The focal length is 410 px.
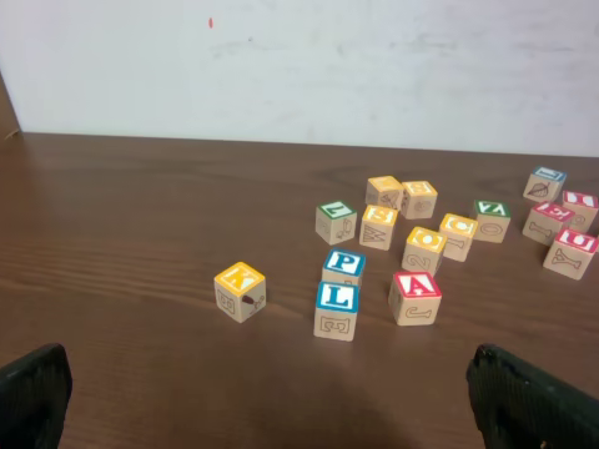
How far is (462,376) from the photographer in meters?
0.286

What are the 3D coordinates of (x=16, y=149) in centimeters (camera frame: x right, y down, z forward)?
(-43.5, -11.6, 58.6)

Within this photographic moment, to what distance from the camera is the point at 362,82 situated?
56.7 centimetres

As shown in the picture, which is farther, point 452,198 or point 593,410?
point 452,198

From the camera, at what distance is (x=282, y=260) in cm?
38.3

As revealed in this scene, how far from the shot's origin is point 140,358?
0.285m

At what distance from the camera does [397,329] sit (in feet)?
1.043

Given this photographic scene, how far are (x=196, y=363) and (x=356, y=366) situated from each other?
0.113 metres

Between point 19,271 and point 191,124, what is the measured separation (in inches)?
13.47

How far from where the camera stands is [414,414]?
10.24 inches

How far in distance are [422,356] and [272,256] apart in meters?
0.159

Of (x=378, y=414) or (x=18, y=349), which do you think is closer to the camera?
(x=378, y=414)

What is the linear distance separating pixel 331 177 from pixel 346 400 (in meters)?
0.313

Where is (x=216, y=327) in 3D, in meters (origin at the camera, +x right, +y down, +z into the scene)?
(-0.065, 0.080, 0.312)

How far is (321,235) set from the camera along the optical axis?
414 mm

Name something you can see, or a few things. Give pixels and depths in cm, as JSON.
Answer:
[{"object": "wall", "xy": [301, 62], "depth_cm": 55.8}]

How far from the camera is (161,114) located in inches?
24.11
